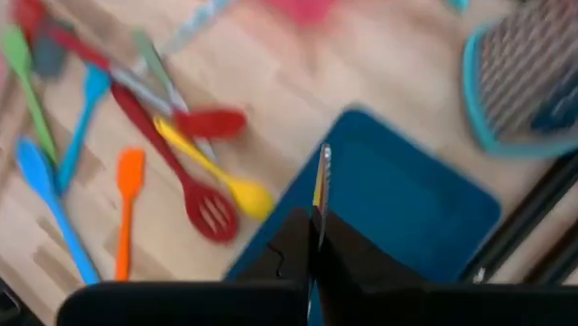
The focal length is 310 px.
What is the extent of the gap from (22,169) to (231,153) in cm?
31.1

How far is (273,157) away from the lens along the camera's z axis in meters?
0.400

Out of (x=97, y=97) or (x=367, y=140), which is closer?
(x=367, y=140)

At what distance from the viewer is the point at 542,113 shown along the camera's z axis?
1.008ft

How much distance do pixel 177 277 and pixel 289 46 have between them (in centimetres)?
33.6

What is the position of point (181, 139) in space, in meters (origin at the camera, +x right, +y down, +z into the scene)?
(-0.142, -0.031, 0.409)

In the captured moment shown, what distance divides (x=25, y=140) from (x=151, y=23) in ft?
0.802

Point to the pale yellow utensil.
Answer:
(320,204)

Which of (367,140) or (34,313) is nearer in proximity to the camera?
(367,140)

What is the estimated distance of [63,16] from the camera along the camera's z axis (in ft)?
1.479

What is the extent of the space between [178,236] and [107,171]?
0.138m

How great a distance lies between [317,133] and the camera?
1.295 feet

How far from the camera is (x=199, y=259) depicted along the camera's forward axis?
0.405 meters

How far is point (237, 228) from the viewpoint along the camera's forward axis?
38.9cm

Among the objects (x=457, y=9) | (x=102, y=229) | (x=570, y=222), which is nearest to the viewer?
(x=570, y=222)

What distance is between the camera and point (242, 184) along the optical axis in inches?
15.71

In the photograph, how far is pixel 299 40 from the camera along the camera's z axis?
15.90 inches

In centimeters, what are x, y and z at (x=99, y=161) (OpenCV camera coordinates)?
(-26.8, -0.3, 43.2)
